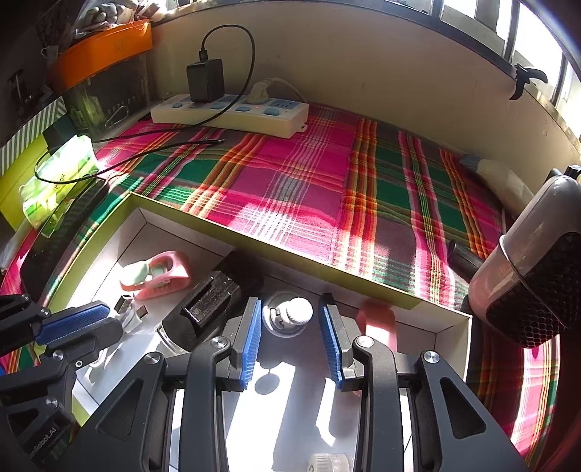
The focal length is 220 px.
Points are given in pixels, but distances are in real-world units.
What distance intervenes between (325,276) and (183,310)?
0.076 meters

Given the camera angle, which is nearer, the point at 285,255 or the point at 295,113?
the point at 285,255

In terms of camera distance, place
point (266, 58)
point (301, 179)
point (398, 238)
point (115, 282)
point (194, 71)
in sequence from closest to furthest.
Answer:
point (115, 282)
point (398, 238)
point (301, 179)
point (194, 71)
point (266, 58)

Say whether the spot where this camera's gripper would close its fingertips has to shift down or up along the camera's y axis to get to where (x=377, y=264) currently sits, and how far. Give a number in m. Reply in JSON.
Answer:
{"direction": "up", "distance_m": 0.022}

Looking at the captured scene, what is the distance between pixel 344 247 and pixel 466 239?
142 mm

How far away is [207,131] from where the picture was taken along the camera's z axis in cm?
25.8

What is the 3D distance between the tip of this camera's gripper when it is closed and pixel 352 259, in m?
0.056

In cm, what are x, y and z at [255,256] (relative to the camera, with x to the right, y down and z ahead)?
(-1.9, 0.7, 12.6)

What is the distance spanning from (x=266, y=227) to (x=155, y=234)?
0.089 m

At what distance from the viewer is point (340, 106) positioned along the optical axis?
0.316 meters

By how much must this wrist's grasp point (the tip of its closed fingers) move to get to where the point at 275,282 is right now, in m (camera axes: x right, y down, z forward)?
(-0.009, -0.013, 0.006)

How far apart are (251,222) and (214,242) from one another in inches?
1.58

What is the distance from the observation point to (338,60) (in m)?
0.253

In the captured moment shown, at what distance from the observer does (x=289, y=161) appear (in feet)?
0.714

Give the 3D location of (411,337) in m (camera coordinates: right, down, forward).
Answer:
(0.078, 0.059, 0.117)

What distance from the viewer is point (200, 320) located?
101mm

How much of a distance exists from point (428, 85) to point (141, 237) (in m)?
0.415

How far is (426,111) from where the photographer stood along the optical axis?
0.261 meters

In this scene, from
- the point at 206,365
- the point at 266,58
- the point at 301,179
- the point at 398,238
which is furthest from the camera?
the point at 266,58

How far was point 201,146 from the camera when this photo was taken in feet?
0.763

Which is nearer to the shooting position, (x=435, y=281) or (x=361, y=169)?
(x=435, y=281)

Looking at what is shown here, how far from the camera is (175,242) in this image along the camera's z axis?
0.150 m

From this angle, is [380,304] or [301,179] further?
[301,179]

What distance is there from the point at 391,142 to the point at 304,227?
215 mm

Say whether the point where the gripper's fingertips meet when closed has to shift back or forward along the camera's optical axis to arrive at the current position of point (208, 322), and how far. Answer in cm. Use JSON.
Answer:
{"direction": "back", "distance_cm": 2.6}

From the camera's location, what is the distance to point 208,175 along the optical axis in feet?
0.651

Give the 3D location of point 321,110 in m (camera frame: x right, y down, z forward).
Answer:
(0.052, -0.211, 0.308)
